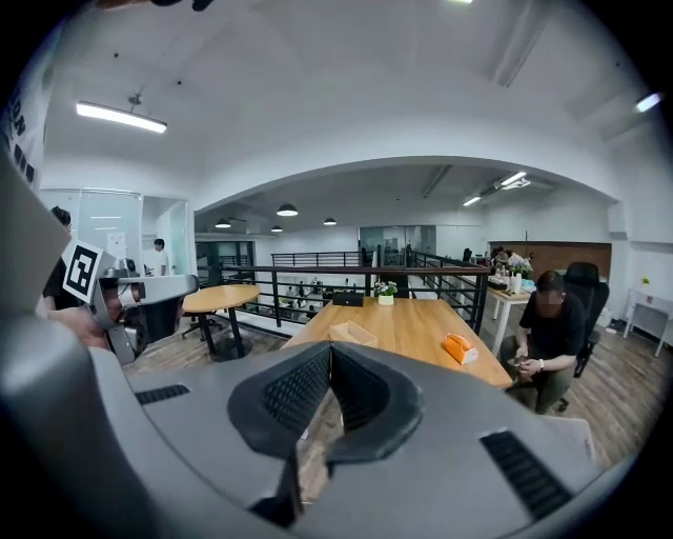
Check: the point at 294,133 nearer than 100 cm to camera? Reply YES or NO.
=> NO
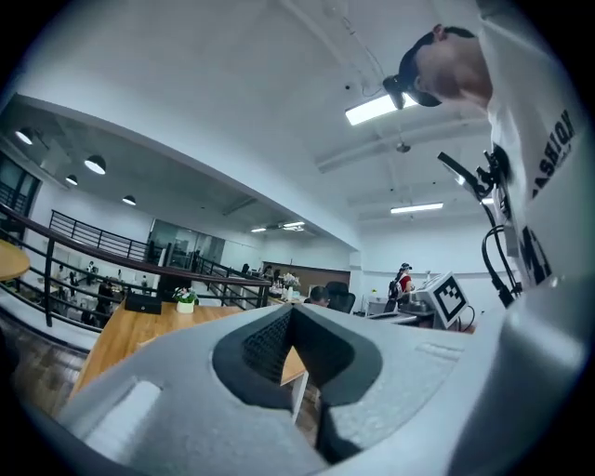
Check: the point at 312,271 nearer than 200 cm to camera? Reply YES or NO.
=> NO
